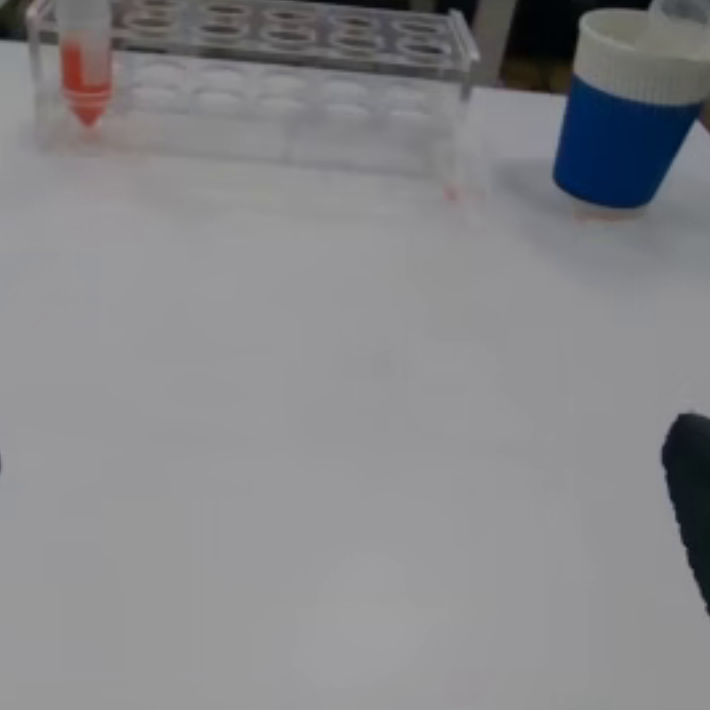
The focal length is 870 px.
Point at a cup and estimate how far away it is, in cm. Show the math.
Pixel: (641, 89)
Edges: (611, 206), (653, 52)
Size in pixels = √((653 − 611)² + (206 − 52)²) = 160 px
Real size ≈ 8.5 cm
Depth = focal length × real size ÷ size in pixels = 870 × 8.5 ÷ 160 = 46.2 cm
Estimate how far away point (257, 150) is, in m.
0.513
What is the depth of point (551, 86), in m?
2.694
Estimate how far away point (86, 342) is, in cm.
36.8
